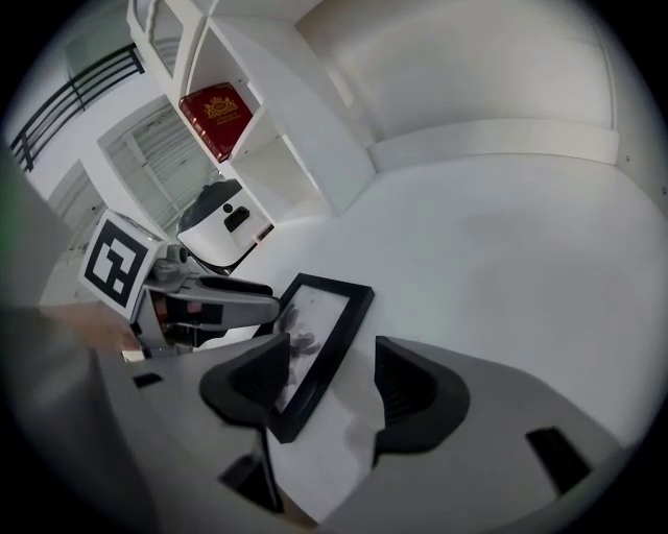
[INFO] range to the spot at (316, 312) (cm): 16
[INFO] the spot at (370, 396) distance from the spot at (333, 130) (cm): 42
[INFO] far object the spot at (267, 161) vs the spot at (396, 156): spot at (267, 161)
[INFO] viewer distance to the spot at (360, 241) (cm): 22
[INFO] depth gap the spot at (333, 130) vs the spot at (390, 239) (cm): 8
